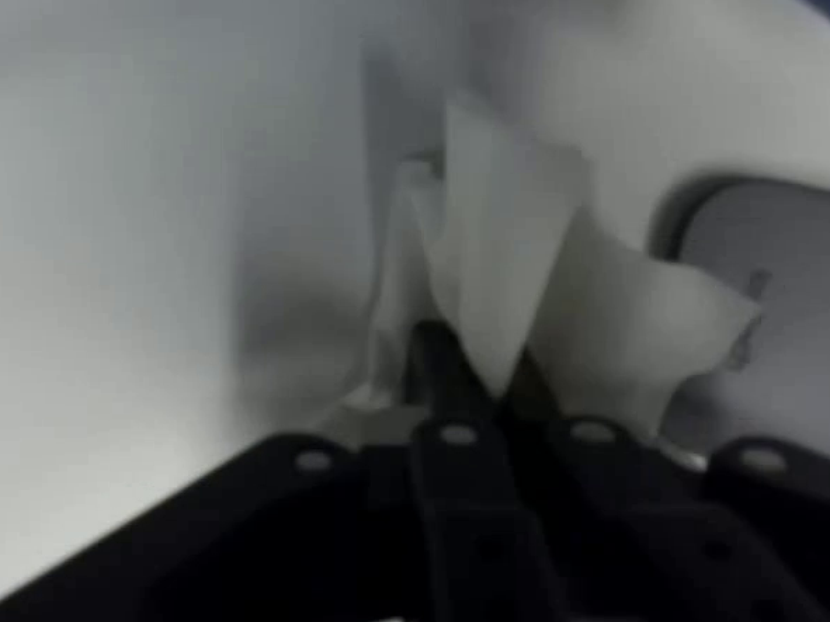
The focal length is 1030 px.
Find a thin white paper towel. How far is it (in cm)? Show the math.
Position in the image: (500, 261)
Edge pixels: (383, 246), (747, 327)
Size in pixels = sqrt((747 - 383)^2 + (327 - 246)^2) = 373 px
Real size ≈ 5.9 cm
Depth = focal length * real size / size in pixels = 1030 * 5.9 / 373 = 16.3 cm
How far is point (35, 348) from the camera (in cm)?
18.0
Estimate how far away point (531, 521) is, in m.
0.102
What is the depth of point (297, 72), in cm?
17.4
